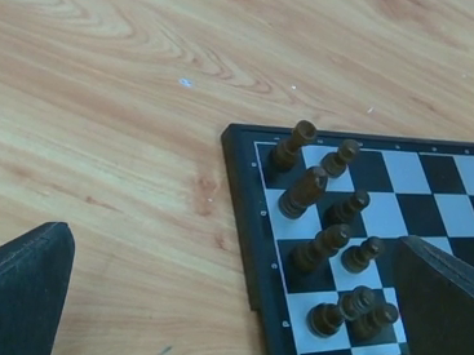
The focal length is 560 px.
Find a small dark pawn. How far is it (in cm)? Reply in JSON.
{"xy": [286, 152], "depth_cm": 33.1}
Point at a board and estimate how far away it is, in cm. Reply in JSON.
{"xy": [442, 200], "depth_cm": 37.9}
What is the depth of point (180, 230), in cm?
31.3
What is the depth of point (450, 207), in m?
0.38
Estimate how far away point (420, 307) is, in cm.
12.5
